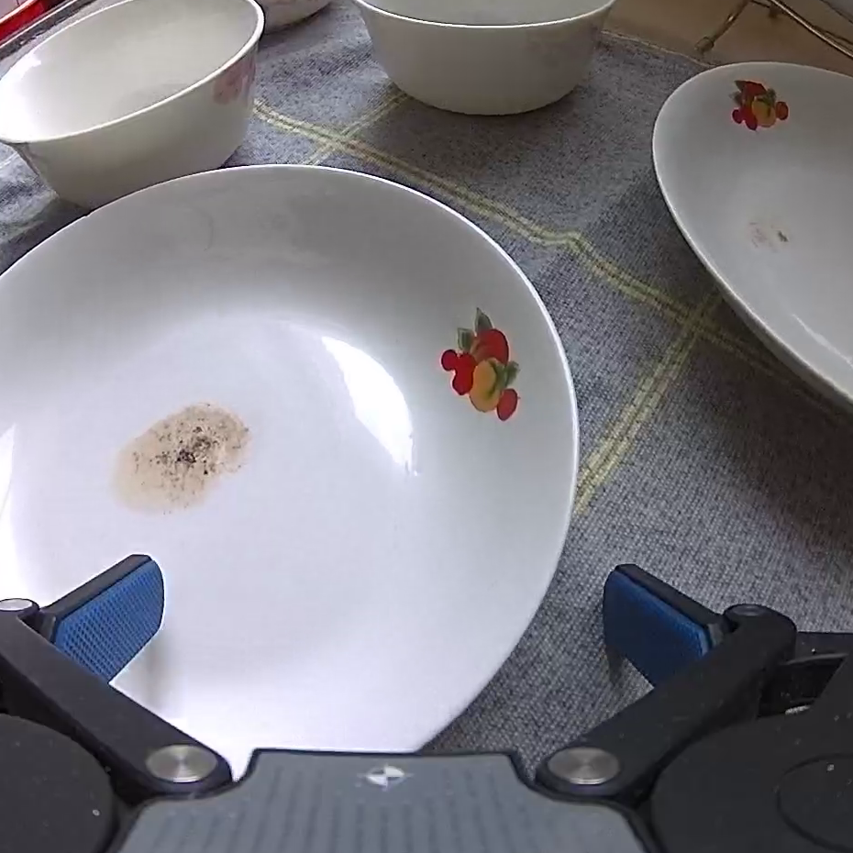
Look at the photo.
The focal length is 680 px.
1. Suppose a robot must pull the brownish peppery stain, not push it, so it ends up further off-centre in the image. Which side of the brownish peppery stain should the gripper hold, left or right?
left
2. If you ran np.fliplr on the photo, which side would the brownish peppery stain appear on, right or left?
right
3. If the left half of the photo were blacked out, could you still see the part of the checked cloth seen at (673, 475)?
yes
